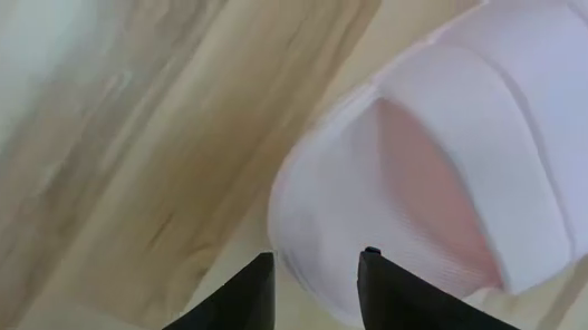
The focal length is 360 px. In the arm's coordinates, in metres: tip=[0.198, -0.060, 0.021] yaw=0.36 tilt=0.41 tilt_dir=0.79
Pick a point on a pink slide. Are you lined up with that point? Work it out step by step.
Pink slide: at (462, 168)
Spot straight below the gripper: (282, 244)
Error right in the image: about 0.053 m
Error up in the image: about 0.028 m
Image right, in the arm's axes = (cos(yaw), sin(yaw)) = (cos(0.36), sin(0.36)) = (0.936, 0.352)
Image up, in the arm's axes = (-sin(yaw), cos(yaw)) = (-0.352, 0.936)
Move = error right * image right + error up * image up = 0.053 * (0.936, 0.352) + 0.028 * (-0.352, 0.936) = (0.040, 0.045) m
New position = tip + move = (0.198, -0.060) + (0.040, 0.045) = (0.238, -0.015) m
Distance to move = sqrt(0.040^2 + 0.045^2) = 0.060 m
Lined up (within 0.02 m)? 0.060 >= 0.02, so no
